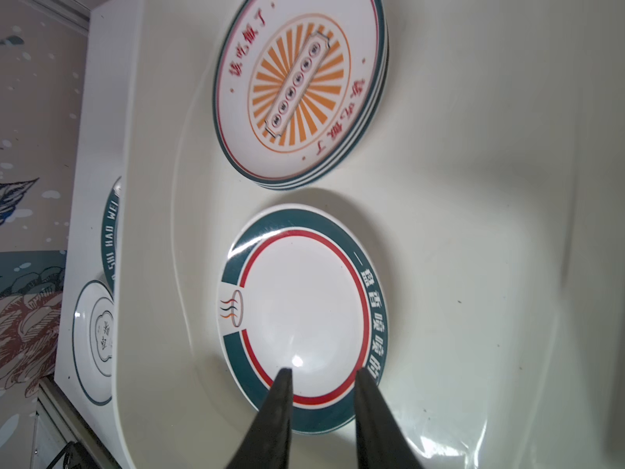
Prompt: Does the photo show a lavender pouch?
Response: No.

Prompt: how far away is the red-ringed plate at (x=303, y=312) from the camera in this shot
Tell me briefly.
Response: Around 9.3 inches.

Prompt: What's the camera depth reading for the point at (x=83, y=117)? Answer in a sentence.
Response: The camera is 20.9 inches from the point at (x=83, y=117).

